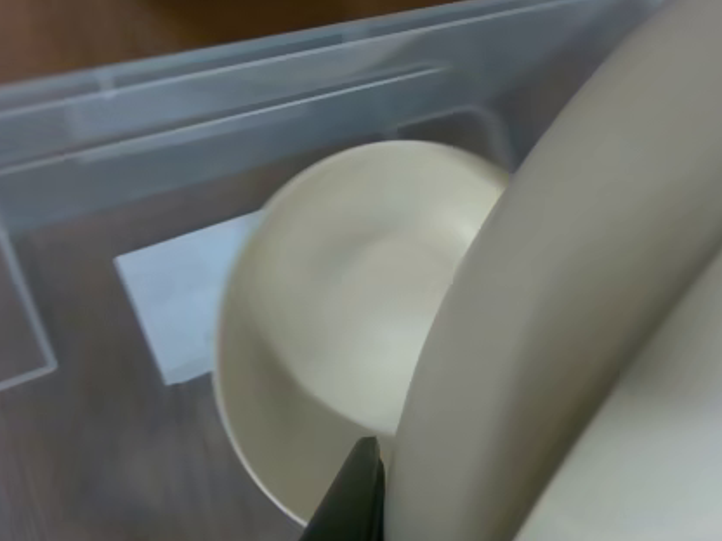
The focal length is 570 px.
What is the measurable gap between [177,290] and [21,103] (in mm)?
147

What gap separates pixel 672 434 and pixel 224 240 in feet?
0.781

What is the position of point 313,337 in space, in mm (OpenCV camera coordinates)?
(-24, 34, 293)

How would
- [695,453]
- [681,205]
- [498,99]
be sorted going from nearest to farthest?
1. [681,205]
2. [695,453]
3. [498,99]

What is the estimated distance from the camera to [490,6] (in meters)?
0.218

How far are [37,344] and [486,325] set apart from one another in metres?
0.270

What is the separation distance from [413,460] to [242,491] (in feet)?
0.857

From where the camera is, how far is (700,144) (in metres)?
0.056

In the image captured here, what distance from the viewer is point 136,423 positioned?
0.290m

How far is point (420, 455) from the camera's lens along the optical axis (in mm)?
71

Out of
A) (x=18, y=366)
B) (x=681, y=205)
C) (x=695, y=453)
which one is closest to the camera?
(x=681, y=205)

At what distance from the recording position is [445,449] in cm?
6.8

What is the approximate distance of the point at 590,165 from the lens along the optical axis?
64 millimetres

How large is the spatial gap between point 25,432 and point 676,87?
0.305m

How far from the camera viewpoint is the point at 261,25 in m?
0.317

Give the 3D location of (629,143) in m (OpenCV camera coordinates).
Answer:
(0.030, -0.014, 0.062)

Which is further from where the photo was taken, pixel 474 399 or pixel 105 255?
pixel 105 255

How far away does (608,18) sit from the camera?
259mm

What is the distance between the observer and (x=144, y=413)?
292 millimetres

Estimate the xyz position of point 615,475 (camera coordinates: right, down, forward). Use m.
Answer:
(0.059, 0.048, 0.127)

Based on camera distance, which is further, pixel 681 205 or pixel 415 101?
pixel 415 101

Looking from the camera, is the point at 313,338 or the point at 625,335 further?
the point at 313,338
